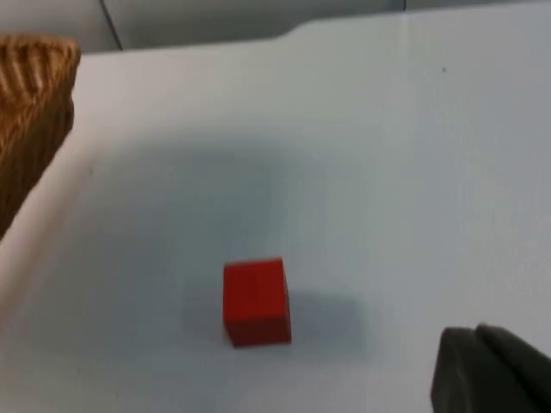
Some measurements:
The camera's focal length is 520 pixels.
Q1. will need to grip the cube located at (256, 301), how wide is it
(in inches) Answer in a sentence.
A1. Edge to edge, the cube located at (256, 301) spans 2.0 inches.

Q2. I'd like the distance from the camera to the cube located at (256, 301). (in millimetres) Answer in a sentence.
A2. Looking through the camera, the cube located at (256, 301) is about 403 millimetres away.

